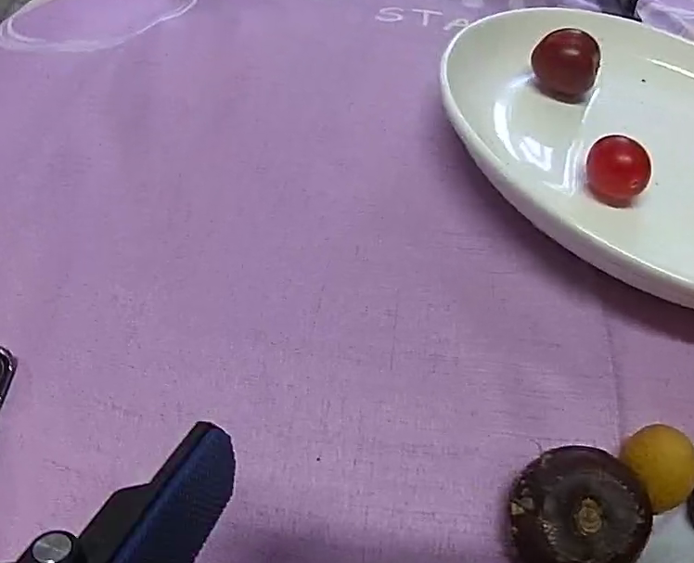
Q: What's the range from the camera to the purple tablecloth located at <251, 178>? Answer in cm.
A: 25 centimetres
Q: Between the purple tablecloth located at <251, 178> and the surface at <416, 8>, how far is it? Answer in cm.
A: 20 centimetres
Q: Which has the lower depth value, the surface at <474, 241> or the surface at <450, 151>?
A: the surface at <474, 241>
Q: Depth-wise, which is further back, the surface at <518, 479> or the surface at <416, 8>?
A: the surface at <416, 8>
